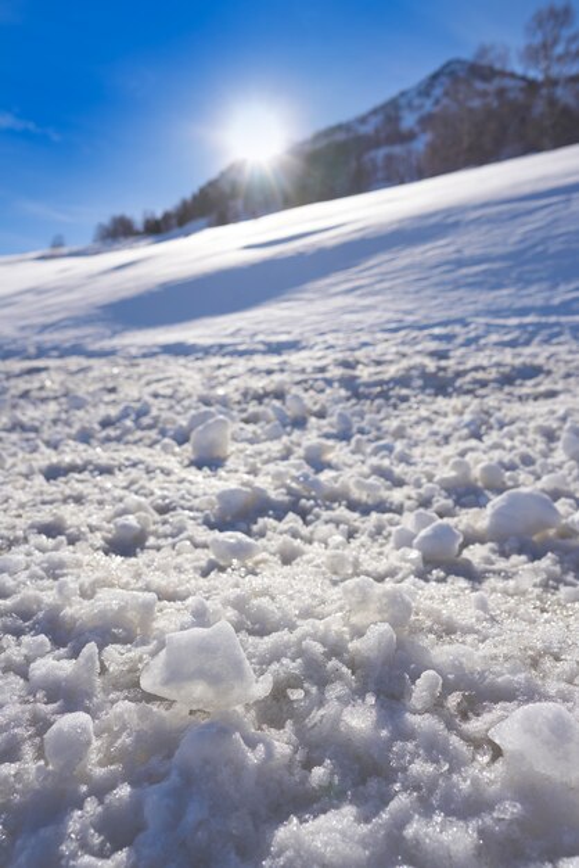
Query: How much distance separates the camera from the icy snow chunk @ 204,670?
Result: about 358 millimetres
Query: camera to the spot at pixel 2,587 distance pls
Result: about 477 millimetres
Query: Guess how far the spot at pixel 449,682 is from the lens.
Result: about 390 millimetres
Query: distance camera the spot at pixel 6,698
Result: about 379 millimetres
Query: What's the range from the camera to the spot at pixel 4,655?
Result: about 411 millimetres
